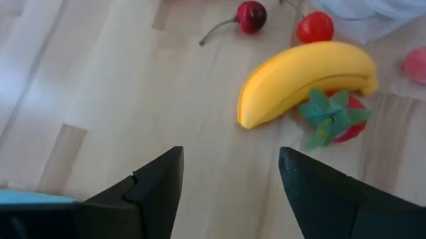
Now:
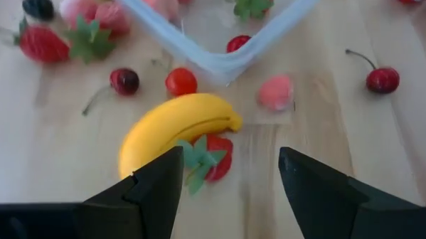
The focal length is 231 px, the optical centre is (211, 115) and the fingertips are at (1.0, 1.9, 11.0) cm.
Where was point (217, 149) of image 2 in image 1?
[358, 108]
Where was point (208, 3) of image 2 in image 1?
out of view
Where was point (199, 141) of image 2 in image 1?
[337, 94]
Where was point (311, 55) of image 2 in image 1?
out of view
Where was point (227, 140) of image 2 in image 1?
[360, 103]
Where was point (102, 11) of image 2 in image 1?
out of view
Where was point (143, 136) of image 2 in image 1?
[271, 78]
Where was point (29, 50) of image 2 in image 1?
out of view
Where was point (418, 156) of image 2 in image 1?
out of view
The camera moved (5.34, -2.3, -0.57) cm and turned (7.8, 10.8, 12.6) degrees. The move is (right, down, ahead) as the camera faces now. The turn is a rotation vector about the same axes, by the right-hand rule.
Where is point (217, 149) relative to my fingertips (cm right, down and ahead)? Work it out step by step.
In image 1: (358, 108)
Lens distortion: small
Without the rotation = (358, 108) rotated by (-7.8, -10.8, -12.6) degrees = (301, 114)
Shift in x = 301 − 217 = 84 px
Pixels from centre = 301 − 211 = 90 px
Depth = (focal length × move right − pixels from centre × move ahead) ÷ shift = (231 × 5.34 − 90 × (-0.57)) ÷ 84 = (1233.54 − (-51.3)) ÷ 84 = 1284.84 ÷ 84 = 15.3 cm
Right of the camera = (x − centre x) × depth ÷ focal length = (217 − 211) × 15.3 ÷ 231 = 0.4 cm
Down from the camera = (y − centre y) × depth ÷ focal length = (149 − 115) × 15.3 ÷ 231 = 2.3 cm
Offset = (right, down, depth) − fingertips = (0.4, 2.3, 15.3) − (1.0, 1.9, 11.0) = (-0.6, 0.4, 4.3) cm
Would closing now pinch that exact spot? no
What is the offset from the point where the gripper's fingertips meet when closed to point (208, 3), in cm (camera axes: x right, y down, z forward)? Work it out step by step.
In image 1: out of view, so can't triangulate
Estimated depth ≈ 23.5 cm
Right of the camera = (x − centre x) × depth ÷ focal length = (208 − 211) × 23.5 ÷ 231 = -0.3 cm
Down from the camera = (y − centre y) × depth ÷ focal length = (3 − 115) × 23.5 ÷ 231 = -11.4 cm
Offset = (right, down, depth) − fingertips = (-0.3, -11.4, 23.5) − (1.0, 1.9, 11.0) = (-1.3, -13.3, 12.5) cm
Would closing now pinch that exact spot? no
